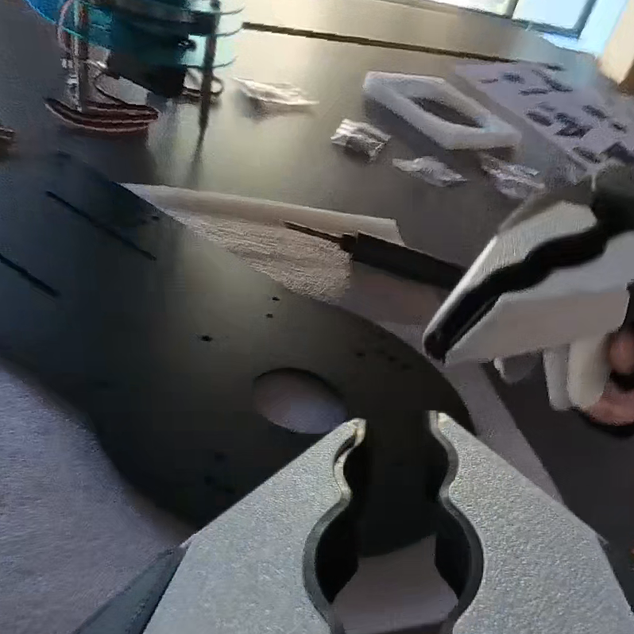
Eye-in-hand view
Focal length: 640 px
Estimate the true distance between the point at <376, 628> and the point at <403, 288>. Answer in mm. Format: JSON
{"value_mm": 225}
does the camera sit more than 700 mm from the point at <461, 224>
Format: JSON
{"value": false}
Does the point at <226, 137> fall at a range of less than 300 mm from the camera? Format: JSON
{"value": false}
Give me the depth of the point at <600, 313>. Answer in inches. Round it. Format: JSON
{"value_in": 8}
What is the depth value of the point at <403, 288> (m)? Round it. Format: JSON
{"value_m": 0.38}
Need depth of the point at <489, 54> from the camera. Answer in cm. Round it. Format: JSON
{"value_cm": 99}
